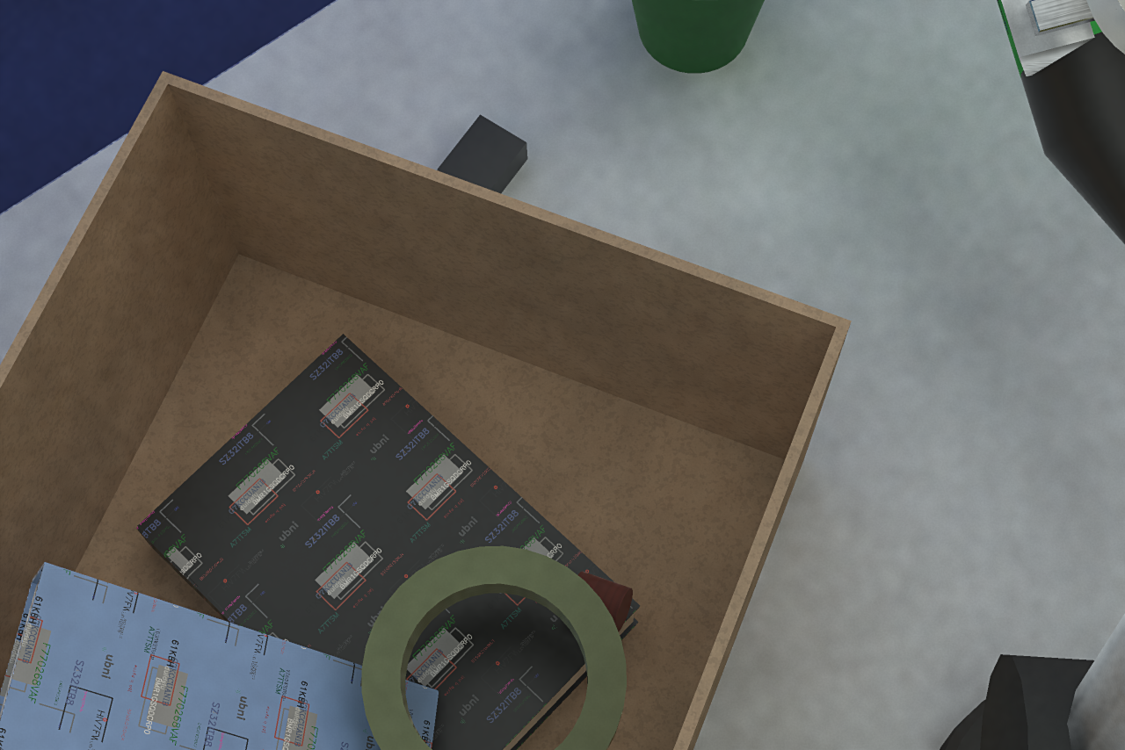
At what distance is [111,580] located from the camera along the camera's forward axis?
0.863m

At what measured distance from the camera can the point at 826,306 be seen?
91.1 cm

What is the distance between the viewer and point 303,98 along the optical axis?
3.138 ft

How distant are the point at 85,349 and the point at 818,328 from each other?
0.306m

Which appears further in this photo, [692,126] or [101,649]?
[692,126]

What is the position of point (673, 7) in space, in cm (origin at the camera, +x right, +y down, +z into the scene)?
(5.3, -17.5, 88.6)

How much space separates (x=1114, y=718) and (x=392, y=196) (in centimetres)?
35.6

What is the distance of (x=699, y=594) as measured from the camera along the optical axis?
2.811 feet

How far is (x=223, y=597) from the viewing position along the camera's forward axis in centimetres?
82.7

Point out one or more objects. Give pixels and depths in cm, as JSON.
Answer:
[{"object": "block", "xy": [486, 155], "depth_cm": 92.3}]

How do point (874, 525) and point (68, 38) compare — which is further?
point (68, 38)

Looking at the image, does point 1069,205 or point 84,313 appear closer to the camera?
point 84,313

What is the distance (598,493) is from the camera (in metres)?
0.875

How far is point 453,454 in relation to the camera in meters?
0.850

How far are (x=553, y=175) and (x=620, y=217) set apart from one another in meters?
0.041

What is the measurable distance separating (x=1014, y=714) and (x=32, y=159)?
73.5 centimetres

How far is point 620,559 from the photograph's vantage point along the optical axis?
2.832 feet

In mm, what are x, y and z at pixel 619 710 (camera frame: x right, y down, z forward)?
(23, 135, 748)
